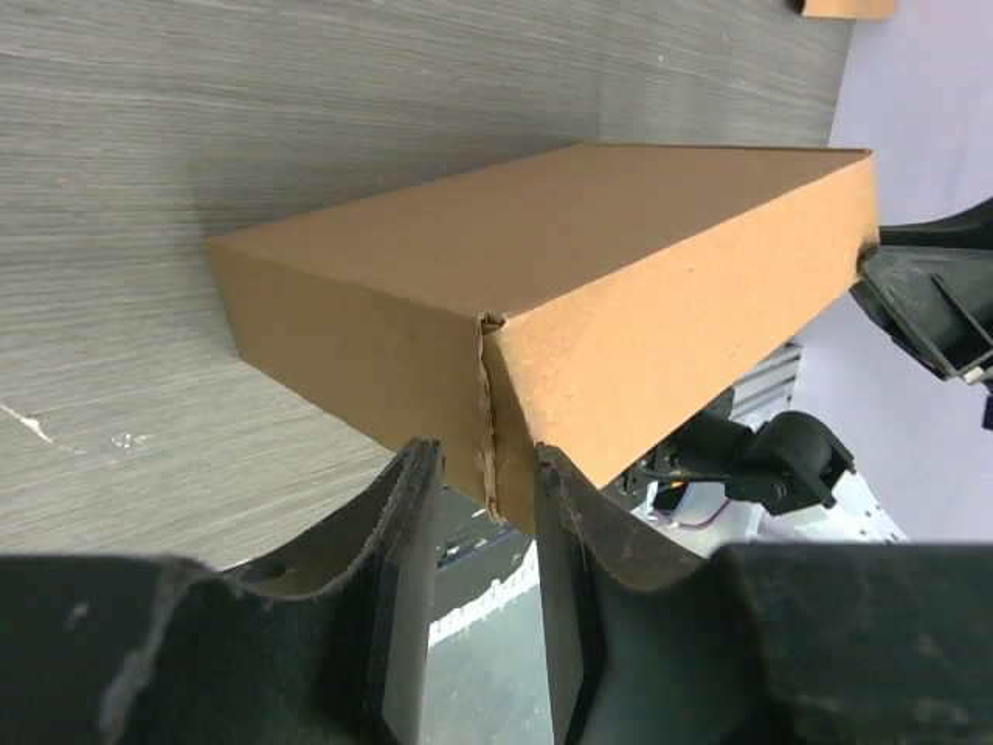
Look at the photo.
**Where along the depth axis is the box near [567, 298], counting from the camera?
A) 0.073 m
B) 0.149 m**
B) 0.149 m

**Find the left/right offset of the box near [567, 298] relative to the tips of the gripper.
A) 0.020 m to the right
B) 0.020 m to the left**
A) 0.020 m to the right

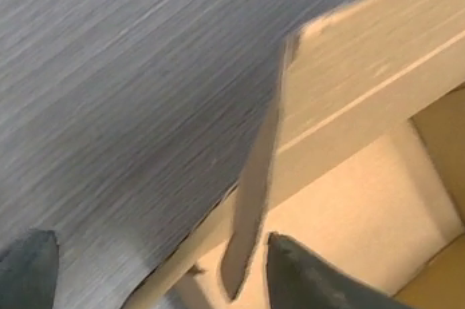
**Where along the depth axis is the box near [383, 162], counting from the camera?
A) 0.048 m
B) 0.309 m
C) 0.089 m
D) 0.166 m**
B) 0.309 m

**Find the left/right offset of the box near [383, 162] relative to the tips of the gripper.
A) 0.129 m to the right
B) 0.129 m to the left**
A) 0.129 m to the right

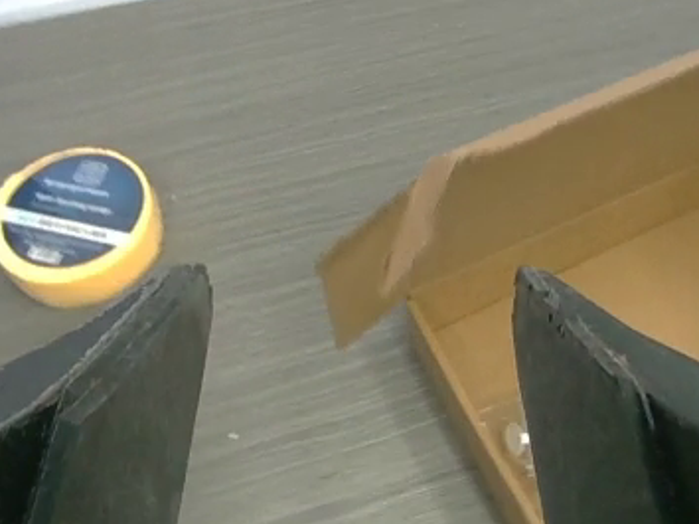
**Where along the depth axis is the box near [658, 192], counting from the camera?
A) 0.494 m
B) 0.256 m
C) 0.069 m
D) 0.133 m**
A) 0.494 m

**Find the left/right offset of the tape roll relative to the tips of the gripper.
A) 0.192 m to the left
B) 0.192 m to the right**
A) 0.192 m to the left

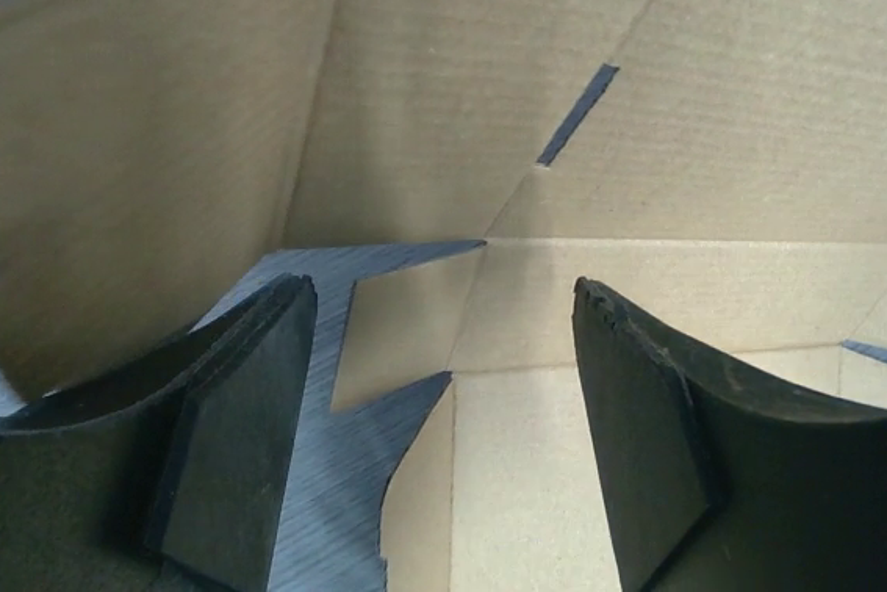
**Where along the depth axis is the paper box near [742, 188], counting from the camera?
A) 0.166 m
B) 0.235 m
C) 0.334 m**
A) 0.166 m

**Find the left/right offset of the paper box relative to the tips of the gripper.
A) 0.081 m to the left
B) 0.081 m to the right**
B) 0.081 m to the right

